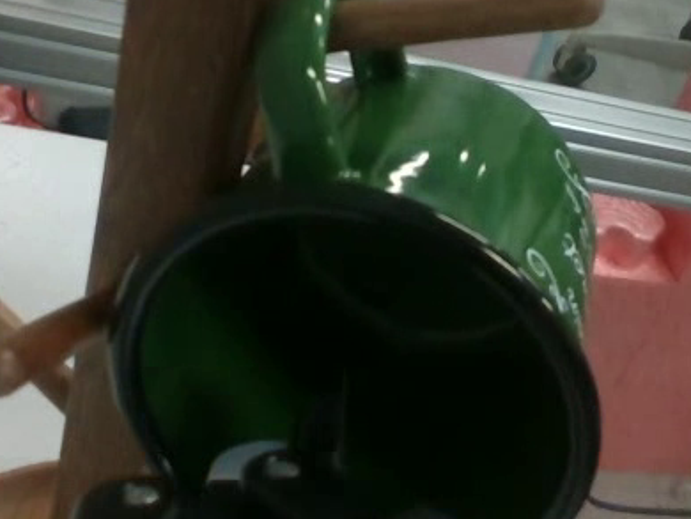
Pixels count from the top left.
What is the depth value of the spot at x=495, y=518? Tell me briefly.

From where the picture was taken, the spot at x=495, y=518 is about 21.0 centimeters away.

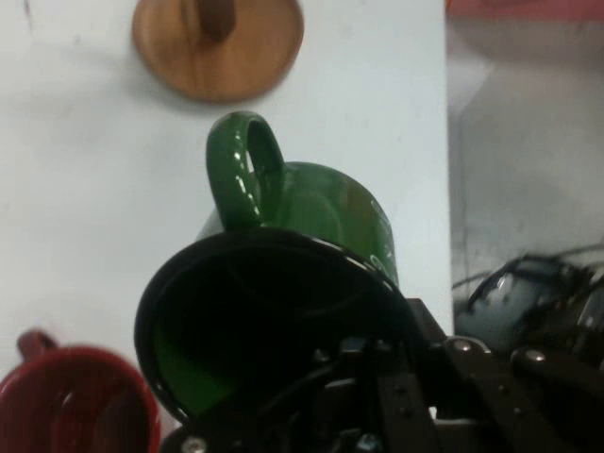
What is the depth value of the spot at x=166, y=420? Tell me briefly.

From where the picture was taken, the spot at x=166, y=420 is about 40.2 centimeters away.

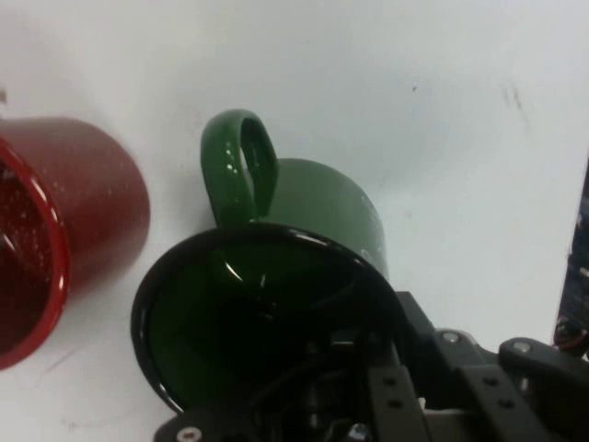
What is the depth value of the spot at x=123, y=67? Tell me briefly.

From where the picture was taken, the spot at x=123, y=67 is about 27.5 centimeters away.

